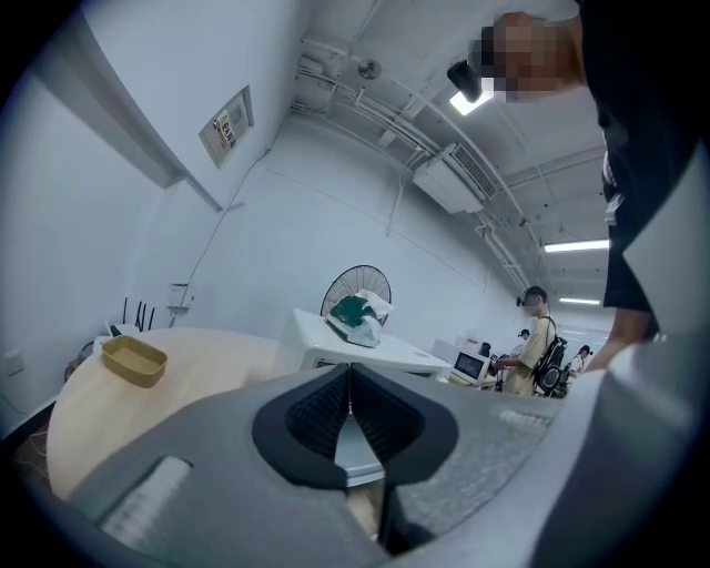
Question: I'd like the distance from the camera to point (315,259).
Answer: around 1.75 metres

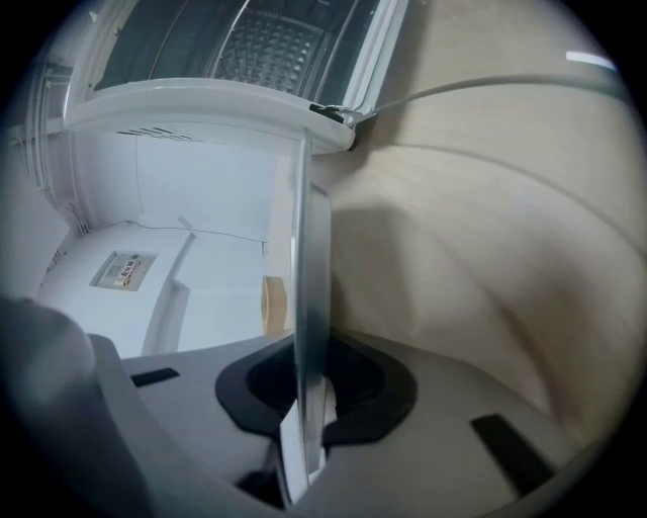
Question: I'd like the distance from the camera to point (225,310).
Answer: around 1.03 metres

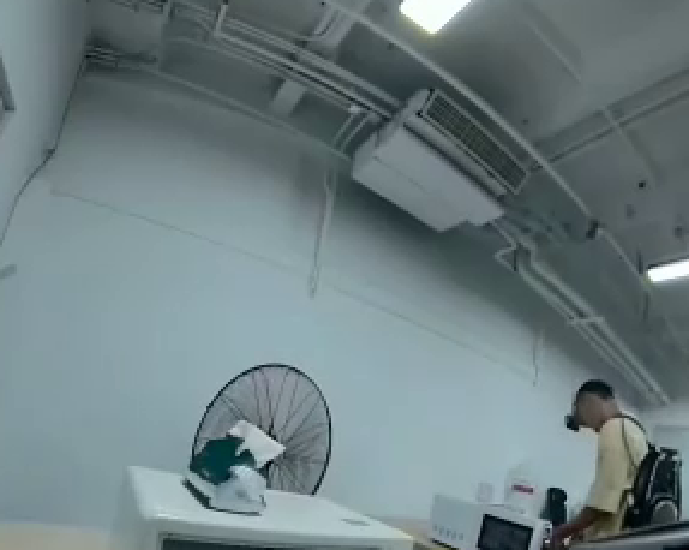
Question: I'd like the distance from the camera to point (238,97).
Answer: around 2.40 metres

